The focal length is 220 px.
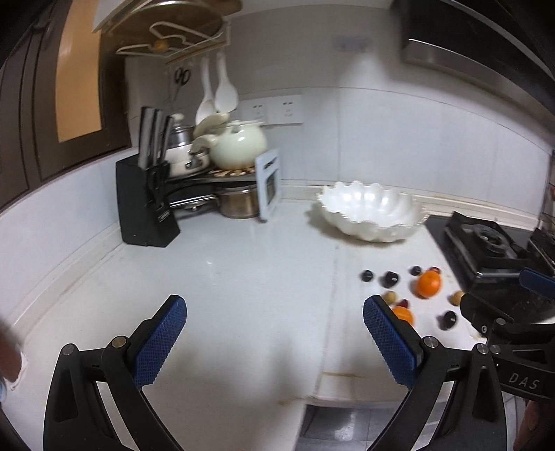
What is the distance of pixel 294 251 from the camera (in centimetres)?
43.8

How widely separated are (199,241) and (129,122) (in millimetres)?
512

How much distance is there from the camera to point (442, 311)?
249 mm

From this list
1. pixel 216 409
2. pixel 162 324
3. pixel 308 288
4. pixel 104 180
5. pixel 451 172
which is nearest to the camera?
pixel 162 324

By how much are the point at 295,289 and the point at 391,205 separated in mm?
405

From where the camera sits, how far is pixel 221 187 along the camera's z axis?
0.547 m

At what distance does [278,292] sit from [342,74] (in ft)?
1.950

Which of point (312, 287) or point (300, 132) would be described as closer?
point (312, 287)

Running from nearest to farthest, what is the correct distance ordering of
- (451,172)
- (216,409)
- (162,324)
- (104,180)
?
(162,324) → (216,409) → (104,180) → (451,172)

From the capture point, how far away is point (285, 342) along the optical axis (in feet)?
0.822

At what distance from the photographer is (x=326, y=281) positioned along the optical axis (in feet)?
1.150

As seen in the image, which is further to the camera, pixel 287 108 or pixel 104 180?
pixel 287 108

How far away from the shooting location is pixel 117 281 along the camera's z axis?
36.1 centimetres

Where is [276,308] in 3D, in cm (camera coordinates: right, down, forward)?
(-0.1, 12.4, 30.5)

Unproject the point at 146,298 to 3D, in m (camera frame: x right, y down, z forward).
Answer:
(-0.240, 0.131, 0.323)

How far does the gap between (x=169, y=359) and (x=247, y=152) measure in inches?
18.99

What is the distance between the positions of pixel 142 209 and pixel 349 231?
1.517 ft

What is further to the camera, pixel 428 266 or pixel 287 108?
pixel 287 108

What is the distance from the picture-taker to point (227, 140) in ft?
1.654

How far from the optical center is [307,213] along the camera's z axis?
1.965 feet

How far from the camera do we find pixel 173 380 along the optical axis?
0.191m

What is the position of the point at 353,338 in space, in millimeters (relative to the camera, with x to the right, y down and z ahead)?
(103, 149, 245)

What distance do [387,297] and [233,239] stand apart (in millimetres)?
349
